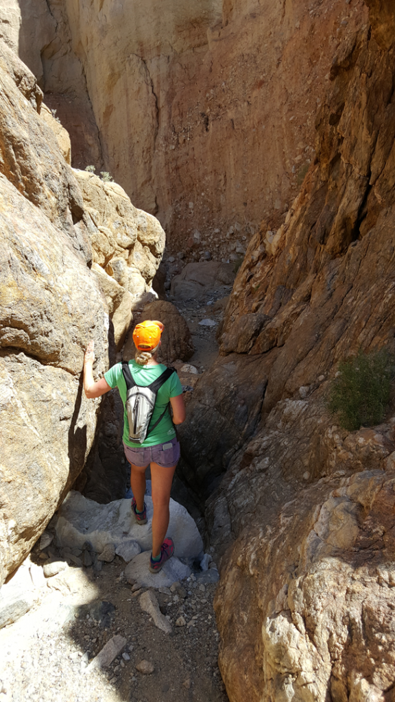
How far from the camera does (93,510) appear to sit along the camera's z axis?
330 centimetres

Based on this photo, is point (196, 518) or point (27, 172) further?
point (196, 518)

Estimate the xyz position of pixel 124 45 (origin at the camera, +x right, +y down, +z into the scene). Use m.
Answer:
(-2.51, -10.49, 14.43)

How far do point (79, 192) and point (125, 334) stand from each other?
12.7 feet

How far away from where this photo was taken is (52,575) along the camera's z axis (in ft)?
9.01

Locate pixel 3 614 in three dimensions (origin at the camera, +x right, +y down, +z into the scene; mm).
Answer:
(-1094, 1489, 2373)

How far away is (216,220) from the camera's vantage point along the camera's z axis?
43.8 ft

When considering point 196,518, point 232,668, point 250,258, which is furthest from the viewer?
point 250,258

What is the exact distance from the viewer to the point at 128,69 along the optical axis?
14594 millimetres

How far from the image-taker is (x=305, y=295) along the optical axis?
5516mm

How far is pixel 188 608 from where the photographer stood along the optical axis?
8.71 feet

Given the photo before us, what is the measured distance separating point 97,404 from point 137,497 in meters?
0.81

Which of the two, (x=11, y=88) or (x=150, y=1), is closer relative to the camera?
(x=11, y=88)

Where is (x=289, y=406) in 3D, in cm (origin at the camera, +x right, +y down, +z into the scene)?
(89, 54, 410)

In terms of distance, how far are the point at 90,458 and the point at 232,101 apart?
1239 centimetres

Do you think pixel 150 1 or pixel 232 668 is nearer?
pixel 232 668

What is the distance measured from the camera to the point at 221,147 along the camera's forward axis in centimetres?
1300

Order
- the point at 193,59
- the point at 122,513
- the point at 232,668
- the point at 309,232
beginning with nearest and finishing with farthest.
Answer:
the point at 232,668, the point at 122,513, the point at 309,232, the point at 193,59

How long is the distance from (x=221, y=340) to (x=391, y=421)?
527cm

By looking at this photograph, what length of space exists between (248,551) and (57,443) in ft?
4.62

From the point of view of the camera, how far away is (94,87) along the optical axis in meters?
16.0

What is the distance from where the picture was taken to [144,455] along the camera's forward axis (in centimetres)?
280

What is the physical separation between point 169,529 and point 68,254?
218 centimetres
